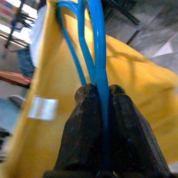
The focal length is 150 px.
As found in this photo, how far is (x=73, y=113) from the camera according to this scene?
0.067 m

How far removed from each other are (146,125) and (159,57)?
98.8cm

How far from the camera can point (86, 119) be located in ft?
0.205

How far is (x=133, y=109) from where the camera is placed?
2.63 inches

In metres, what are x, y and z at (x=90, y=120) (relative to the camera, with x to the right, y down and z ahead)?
(0.001, 0.013, 0.062)

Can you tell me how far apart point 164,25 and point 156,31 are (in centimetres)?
6.4

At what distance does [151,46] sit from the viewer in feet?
3.326

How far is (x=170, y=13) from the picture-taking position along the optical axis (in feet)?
3.200

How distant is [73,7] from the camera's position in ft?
0.403

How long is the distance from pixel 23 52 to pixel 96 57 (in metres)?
0.882

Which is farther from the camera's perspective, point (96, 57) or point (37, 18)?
point (37, 18)

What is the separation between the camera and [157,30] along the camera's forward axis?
101.9 centimetres

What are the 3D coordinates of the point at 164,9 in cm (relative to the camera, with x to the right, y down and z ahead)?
(52.6, -55.7, 103.2)

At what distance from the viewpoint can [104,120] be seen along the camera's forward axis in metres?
0.071

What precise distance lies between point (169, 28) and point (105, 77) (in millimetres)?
1067

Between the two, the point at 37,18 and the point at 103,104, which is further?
the point at 37,18
